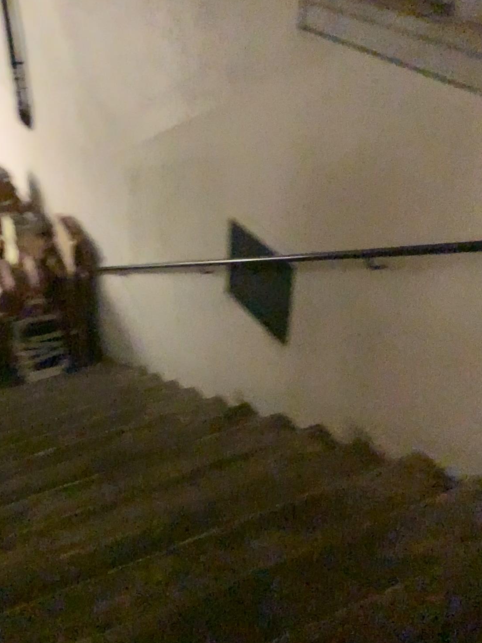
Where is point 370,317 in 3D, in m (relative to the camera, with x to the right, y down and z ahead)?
(0.50, -0.02, 2.74)

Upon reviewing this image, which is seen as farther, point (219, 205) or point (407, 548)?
point (219, 205)

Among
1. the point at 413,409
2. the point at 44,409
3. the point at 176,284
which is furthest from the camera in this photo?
the point at 44,409

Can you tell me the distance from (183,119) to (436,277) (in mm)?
1756

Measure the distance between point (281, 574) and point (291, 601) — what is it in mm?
121

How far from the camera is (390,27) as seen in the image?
2207 mm

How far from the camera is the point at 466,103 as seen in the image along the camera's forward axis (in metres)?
2.06

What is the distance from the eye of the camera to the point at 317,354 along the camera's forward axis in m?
3.12

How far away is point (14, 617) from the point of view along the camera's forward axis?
218cm

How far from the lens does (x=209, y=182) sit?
3518 mm

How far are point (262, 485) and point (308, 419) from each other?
55 cm

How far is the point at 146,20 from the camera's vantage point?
357 cm

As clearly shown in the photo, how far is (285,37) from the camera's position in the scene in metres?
2.67

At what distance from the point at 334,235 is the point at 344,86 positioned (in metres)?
0.58

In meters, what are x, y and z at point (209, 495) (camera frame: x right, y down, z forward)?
(-0.13, 0.70, 2.86)

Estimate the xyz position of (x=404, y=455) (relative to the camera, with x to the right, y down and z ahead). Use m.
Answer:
(0.63, 0.52, 2.78)

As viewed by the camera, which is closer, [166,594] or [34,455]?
[166,594]

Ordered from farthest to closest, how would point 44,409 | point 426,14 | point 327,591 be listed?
point 44,409, point 426,14, point 327,591

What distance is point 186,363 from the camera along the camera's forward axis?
4351 millimetres

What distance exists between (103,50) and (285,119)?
6.11ft

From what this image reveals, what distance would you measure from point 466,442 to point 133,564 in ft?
3.94

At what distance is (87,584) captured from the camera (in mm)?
2275

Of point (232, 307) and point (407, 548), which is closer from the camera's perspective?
point (407, 548)
